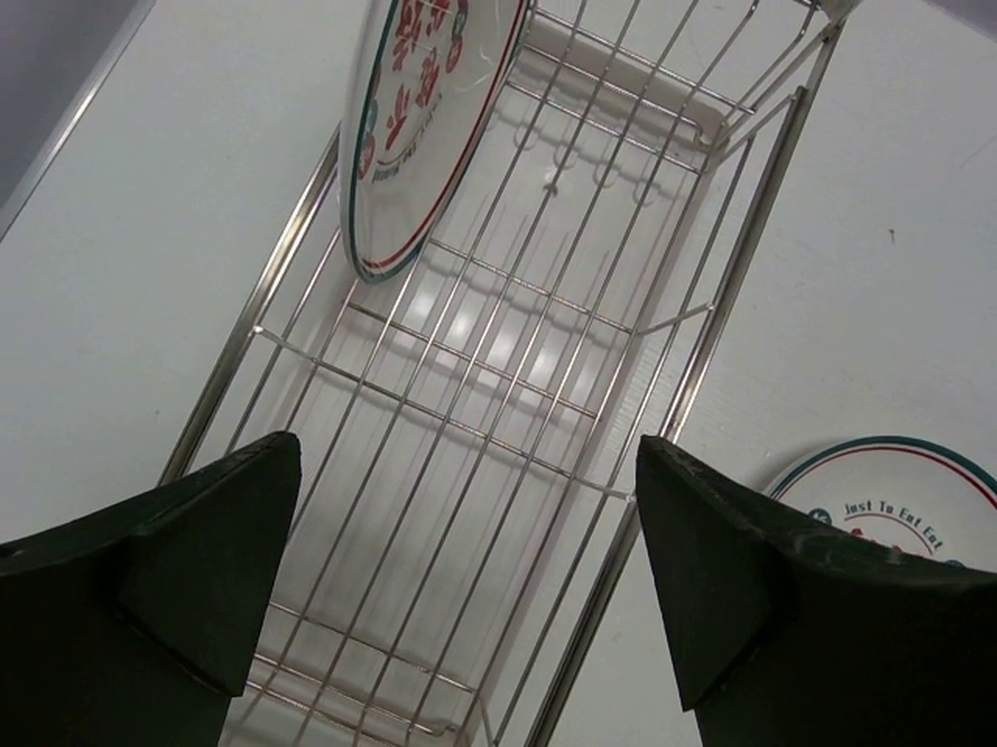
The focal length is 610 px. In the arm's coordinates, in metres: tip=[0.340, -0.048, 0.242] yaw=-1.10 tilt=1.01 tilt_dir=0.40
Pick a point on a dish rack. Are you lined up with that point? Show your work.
Dish rack: pixel (469, 400)
Where the gripper would land, going straight down: (437, 451)
Offset right in the picture ≈ 0.019 m
Offset up in the picture ≈ 0.031 m
Picture right, in the arm's axes = (cos(yaw), sin(yaw)) = (cos(-1.10), sin(-1.10)) = (0.454, -0.891)
Picture up, in the arm's axes = (-sin(yaw), cos(yaw)) = (0.891, 0.454)
Move = offset right × picture right + offset up × picture up = 0.019 × (0.454, -0.891) + 0.031 × (0.891, 0.454) = (0.036, -0.003) m
Target = tip + move = (0.340, -0.048) + (0.036, -0.003) = (0.376, -0.051) m
Length of the move = √(0.036² + (-0.003)²) = 0.036 m
Lined up (within 0.02 m)? 0.036 ≥ 0.02, so no
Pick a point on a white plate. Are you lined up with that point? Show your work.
White plate: pixel (433, 58)
Where the gripper would land, going straight down: (437, 451)
Offset right in the picture ≈ -0.008 m
Offset up in the picture ≈ 0.179 m
Picture right, in the arm's axes = (cos(yaw), sin(yaw)) = (cos(-1.10), sin(-1.10)) = (0.454, -0.891)
Picture up, in the arm's axes = (-sin(yaw), cos(yaw)) = (0.891, 0.454)
Move = offset right × picture right + offset up × picture up = -0.008 × (0.454, -0.891) + 0.179 × (0.891, 0.454) = (0.156, 0.088) m
Target = tip + move = (0.340, -0.048) + (0.156, 0.088) = (0.496, 0.040) m
Length of the move = √(0.156² + 0.088²) = 0.179 m
Lined up (within 0.02 m)? 0.179 ≥ 0.02, so no
